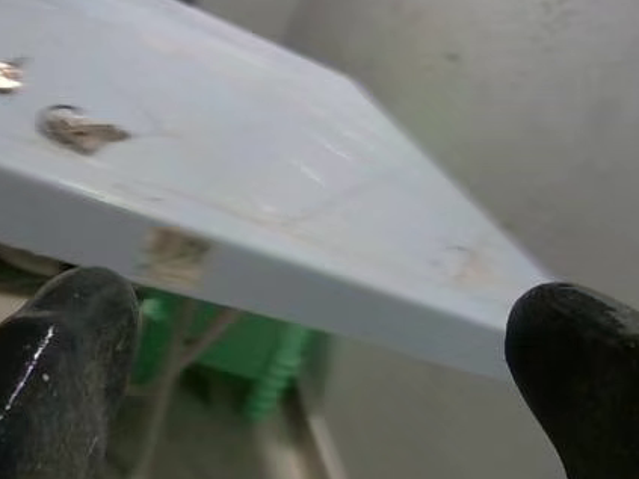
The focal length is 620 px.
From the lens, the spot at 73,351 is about 7.3 cm away.
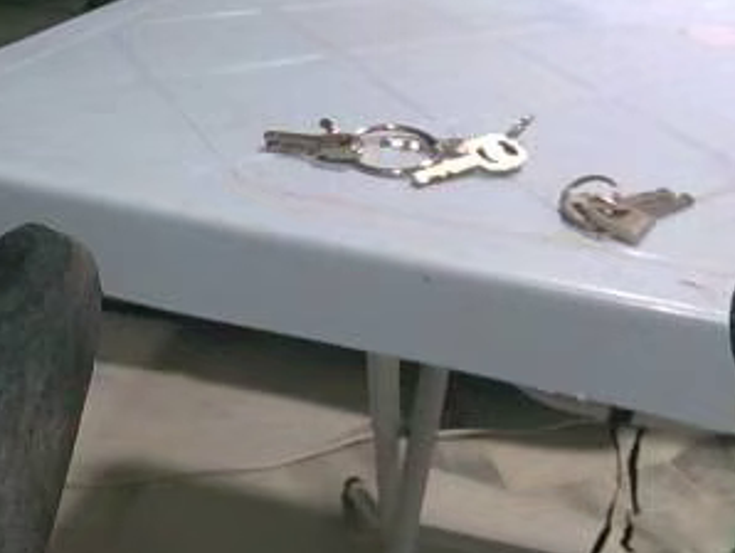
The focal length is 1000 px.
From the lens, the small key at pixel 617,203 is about 37.4 cm away.
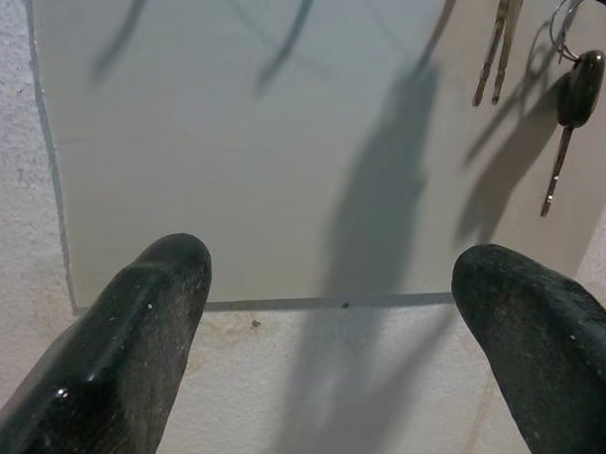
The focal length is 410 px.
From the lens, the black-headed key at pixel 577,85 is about 18.4 cm away.
